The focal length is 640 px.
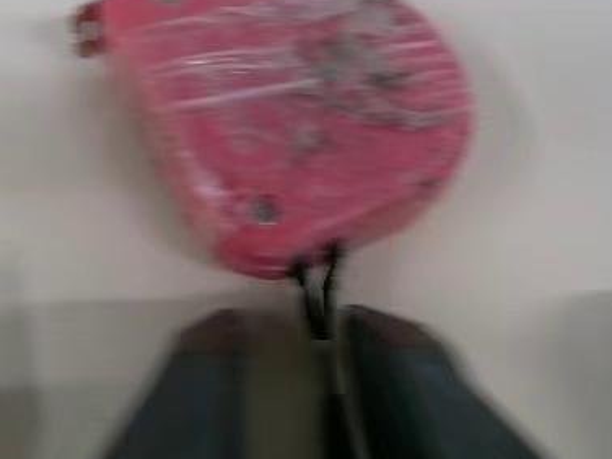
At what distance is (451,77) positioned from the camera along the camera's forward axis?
0.121m

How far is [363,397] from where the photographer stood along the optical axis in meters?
0.086

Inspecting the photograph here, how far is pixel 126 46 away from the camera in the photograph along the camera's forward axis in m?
0.106

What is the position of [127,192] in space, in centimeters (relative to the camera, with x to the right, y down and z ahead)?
(-3.3, -0.7, 11.9)

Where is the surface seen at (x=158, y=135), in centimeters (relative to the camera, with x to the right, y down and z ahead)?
(-2.3, -1.5, 10.1)

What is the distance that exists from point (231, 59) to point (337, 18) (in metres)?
0.024

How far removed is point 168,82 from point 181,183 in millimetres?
17

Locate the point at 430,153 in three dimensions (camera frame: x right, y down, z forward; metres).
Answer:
(0.021, -0.013, 0.110)

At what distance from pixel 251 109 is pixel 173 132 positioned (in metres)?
0.013

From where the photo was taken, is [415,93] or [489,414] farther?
[415,93]

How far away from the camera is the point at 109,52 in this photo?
0.363 feet

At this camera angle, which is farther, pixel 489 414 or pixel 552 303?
pixel 552 303

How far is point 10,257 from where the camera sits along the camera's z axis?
107mm

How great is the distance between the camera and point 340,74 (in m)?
0.116

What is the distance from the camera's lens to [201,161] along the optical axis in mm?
95

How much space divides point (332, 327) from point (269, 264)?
19 mm

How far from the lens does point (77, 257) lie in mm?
110

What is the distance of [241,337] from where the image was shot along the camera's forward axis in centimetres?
8.7
